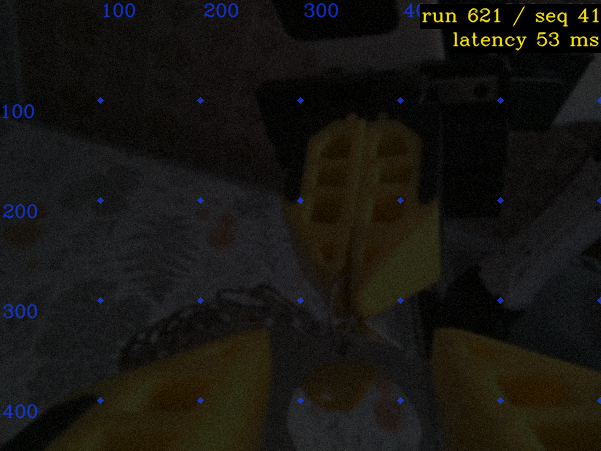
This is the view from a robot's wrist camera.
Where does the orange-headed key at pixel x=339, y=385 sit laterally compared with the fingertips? Left 0.4 centimetres
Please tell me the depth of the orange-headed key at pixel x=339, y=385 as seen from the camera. 13.5 centimetres
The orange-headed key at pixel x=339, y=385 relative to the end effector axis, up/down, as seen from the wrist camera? Down 4.3 centimetres
